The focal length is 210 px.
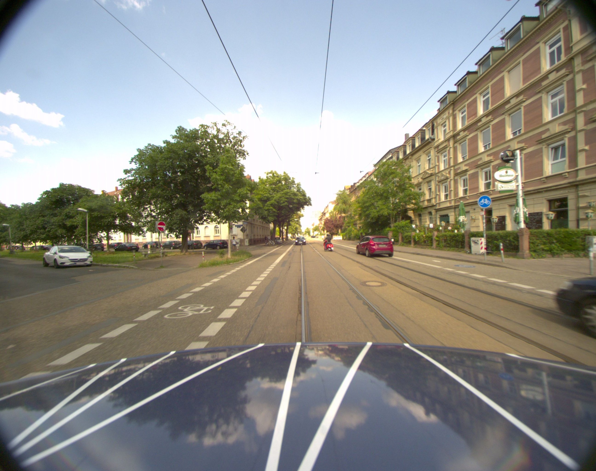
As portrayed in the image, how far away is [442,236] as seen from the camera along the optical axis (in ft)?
54.5

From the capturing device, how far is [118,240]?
169 ft

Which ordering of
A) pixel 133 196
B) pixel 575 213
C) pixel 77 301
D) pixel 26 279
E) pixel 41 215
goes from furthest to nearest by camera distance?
pixel 41 215 > pixel 133 196 > pixel 575 213 > pixel 26 279 > pixel 77 301

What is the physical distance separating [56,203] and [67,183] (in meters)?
2.68

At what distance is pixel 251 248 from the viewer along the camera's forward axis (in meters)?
29.0

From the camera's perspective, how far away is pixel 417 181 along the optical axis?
3034cm

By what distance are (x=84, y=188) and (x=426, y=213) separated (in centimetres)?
4552

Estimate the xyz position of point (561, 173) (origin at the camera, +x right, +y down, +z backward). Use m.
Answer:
(16.88, -4.15, -13.47)

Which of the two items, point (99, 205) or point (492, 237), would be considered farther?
point (99, 205)

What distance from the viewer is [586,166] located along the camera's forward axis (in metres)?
12.3

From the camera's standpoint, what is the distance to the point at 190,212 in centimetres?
1881

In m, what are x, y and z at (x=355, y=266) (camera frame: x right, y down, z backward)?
(2.75, 1.40, -10.30)

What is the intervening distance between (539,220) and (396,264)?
13263mm

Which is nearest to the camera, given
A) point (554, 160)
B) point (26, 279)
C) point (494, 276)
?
point (494, 276)

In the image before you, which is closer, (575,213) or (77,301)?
(77,301)

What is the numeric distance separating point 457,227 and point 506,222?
16.6ft

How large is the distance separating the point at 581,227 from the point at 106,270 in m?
29.1

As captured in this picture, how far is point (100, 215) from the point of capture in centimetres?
2141

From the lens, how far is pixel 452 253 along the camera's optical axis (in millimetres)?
14284

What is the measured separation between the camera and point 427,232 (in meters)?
22.6

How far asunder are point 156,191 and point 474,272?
73.9 ft

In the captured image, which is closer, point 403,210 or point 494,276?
point 494,276

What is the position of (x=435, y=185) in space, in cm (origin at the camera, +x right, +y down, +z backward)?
(1720, -660, -2638)
